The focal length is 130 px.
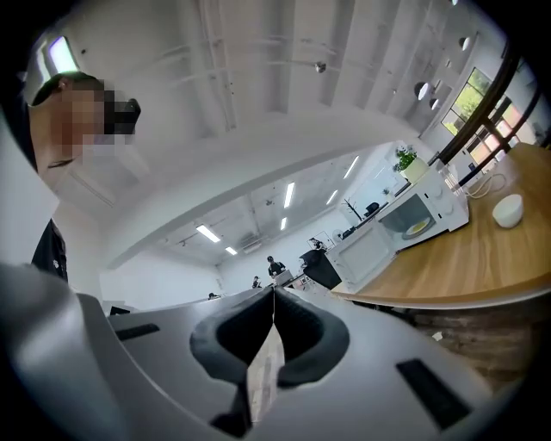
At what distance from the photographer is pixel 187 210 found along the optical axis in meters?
1.35

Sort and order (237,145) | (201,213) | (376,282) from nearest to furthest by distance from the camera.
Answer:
1. (376,282)
2. (201,213)
3. (237,145)

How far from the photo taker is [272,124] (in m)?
2.04

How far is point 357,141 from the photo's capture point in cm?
206.0

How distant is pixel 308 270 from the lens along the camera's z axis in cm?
129.0

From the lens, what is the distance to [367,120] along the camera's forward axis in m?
2.58

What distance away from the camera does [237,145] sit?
1.77 metres

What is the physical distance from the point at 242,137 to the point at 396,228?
7.457ft

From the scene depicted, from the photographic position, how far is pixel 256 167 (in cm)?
160.6

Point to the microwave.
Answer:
[406, 226]

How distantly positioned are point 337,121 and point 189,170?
10.070 feet

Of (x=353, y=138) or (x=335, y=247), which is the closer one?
(x=335, y=247)

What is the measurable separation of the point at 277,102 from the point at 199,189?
231.3 cm

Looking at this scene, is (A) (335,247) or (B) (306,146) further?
(B) (306,146)

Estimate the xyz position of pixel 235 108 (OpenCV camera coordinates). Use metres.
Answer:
(-0.630, -1.790, 1.620)

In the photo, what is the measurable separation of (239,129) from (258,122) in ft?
1.30

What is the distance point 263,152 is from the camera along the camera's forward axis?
172.1cm

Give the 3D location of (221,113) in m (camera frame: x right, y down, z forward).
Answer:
(-0.826, -1.679, 1.569)
